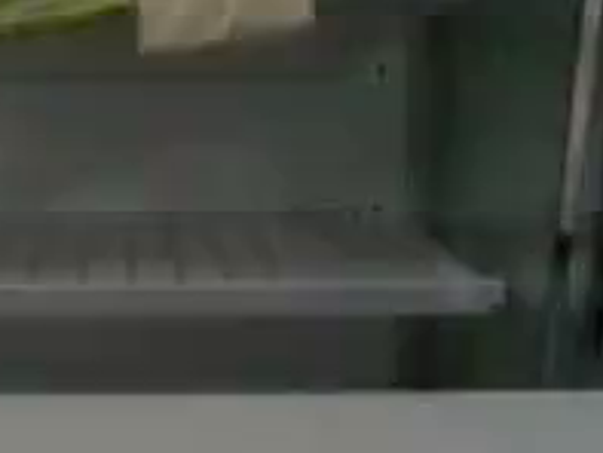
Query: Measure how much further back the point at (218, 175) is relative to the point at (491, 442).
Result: 0.93 metres.
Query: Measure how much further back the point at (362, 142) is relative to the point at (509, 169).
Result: 0.26 metres.
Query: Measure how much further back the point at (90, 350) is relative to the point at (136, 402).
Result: 0.88 metres.
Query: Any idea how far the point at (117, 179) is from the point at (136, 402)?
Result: 0.92 metres.
